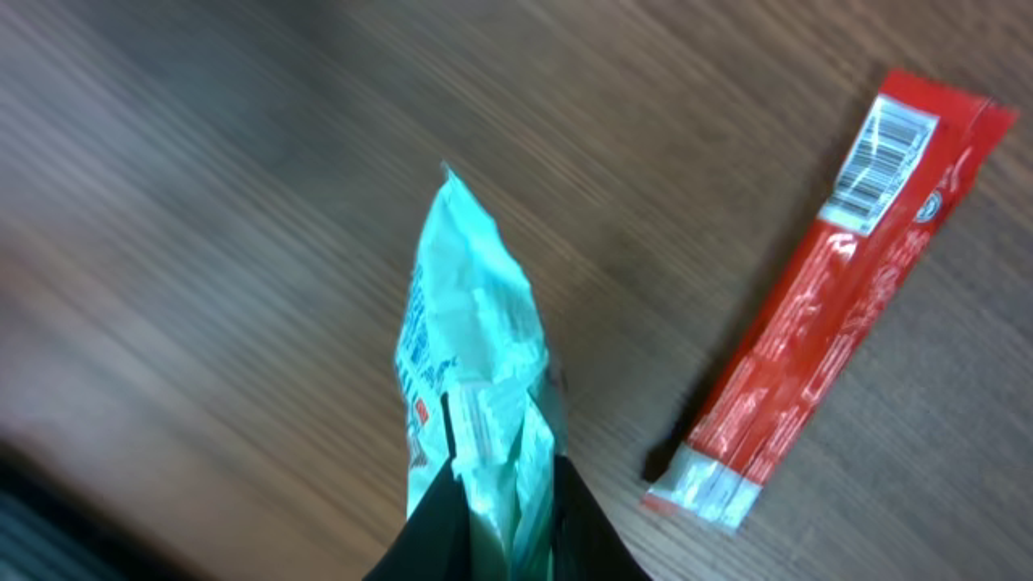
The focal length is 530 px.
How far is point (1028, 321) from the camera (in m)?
0.144
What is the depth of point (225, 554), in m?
0.257
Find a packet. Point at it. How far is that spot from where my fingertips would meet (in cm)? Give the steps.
Where the fingertips would meet: at (510, 481), depth ~ 9.5 cm
Packet: at (933, 128), depth ~ 13.2 cm
Ahead = object depth - fingertip depth = 13.2 - 9.5 = 3.7 cm
Right of the fingertips ~ 10.8 cm
Down from the fingertips ~ -7.6 cm
Total distance = sqrt(ahead**2 + right**2 + down**2) = sqrt(3.7**2 + 10.8**2 + (-7.6)**2) = 13.7 cm
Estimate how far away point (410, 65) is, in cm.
15.7
